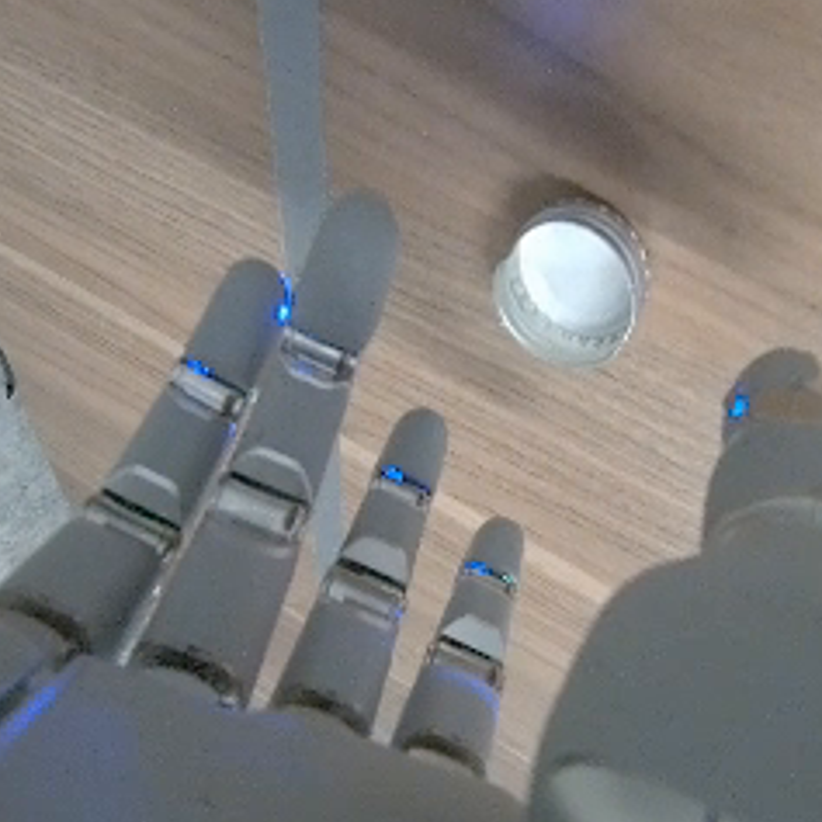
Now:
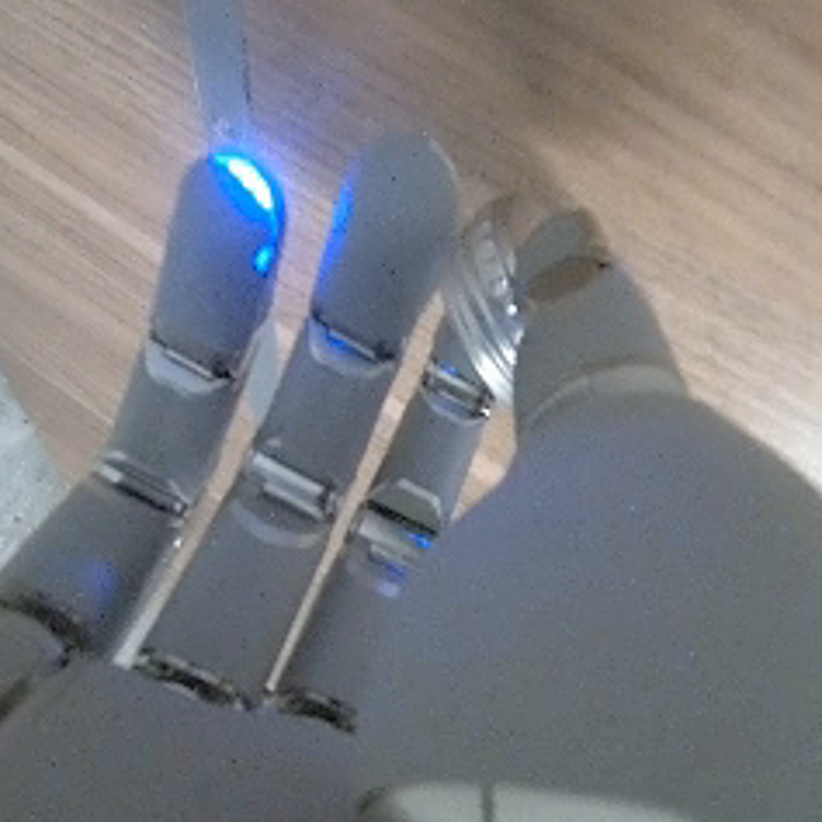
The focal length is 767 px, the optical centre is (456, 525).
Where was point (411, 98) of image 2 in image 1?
[471, 252]
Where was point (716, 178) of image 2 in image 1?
[728, 303]
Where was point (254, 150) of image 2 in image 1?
hidden
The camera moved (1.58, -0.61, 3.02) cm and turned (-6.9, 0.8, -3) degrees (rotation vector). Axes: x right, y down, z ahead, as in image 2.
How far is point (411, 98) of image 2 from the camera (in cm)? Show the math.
Same point in image 1: (471, 252)
Lens distortion: small, but non-square pixels can throw off triangulation
Depth by eye ≈ 17.3 cm
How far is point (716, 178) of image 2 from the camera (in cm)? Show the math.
Same point in image 1: (728, 303)
Lens distortion: small, but non-square pixels can throw off triangulation
Depth by eye ≈ 14.8 cm
